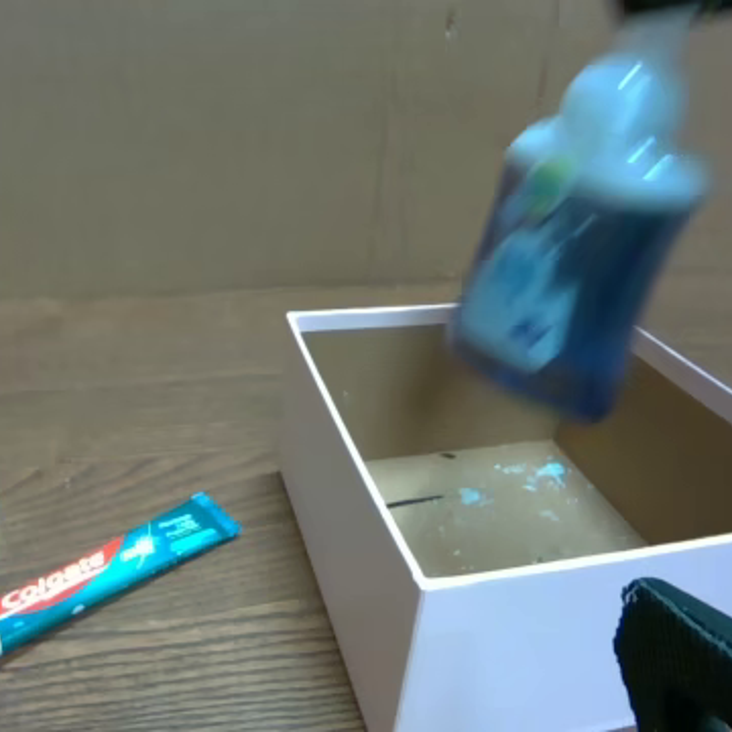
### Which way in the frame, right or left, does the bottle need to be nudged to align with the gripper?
Left

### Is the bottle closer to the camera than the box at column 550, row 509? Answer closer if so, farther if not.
Closer

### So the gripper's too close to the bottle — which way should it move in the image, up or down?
Down

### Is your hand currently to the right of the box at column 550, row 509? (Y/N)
N

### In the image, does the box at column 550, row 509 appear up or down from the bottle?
Down

